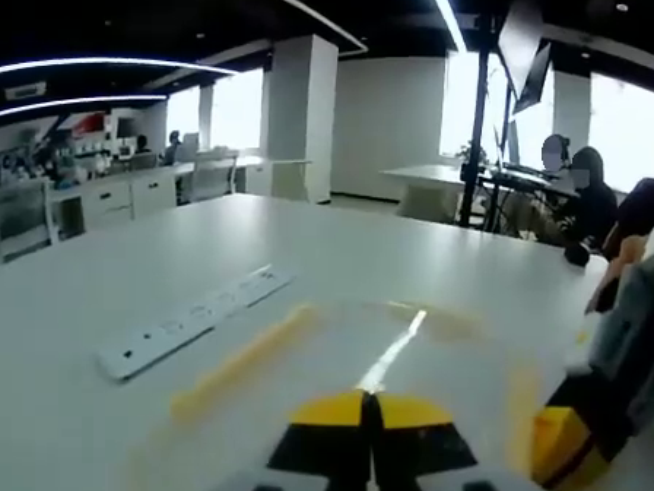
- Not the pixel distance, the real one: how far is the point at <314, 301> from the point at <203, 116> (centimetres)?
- Estimated: 683 cm.
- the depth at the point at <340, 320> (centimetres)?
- Close to 33 cm.
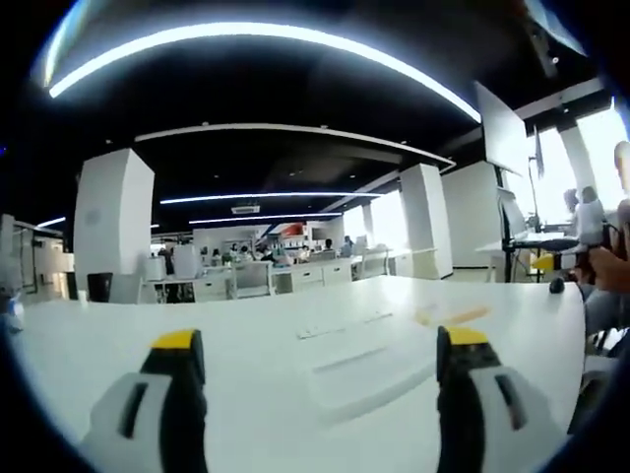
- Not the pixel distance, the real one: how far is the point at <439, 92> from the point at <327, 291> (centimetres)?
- Estimated: 255 cm.
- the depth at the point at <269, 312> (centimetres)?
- Close to 74 cm.
